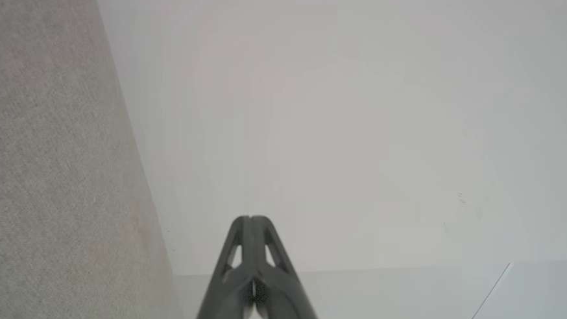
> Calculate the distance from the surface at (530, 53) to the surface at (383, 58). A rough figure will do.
About 215 mm
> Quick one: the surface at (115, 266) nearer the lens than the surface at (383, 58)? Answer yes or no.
Yes
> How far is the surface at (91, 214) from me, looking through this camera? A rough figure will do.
About 258 mm
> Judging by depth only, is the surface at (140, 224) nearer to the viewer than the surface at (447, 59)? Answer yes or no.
Yes
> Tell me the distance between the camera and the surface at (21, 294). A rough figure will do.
About 171 mm
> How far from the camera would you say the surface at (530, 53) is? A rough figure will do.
About 503 mm
